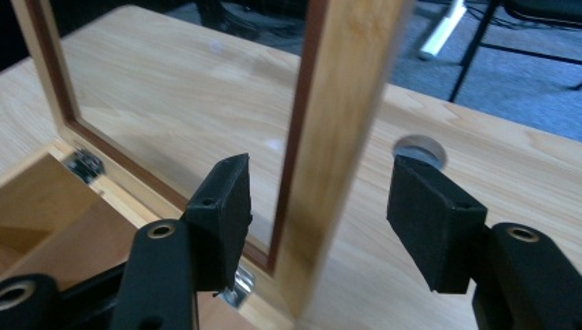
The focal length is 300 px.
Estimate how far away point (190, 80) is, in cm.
38.2
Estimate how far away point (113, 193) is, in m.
0.197
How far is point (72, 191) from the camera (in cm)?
25.1
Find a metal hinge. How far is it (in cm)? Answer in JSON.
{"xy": [84, 164], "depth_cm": 21.6}
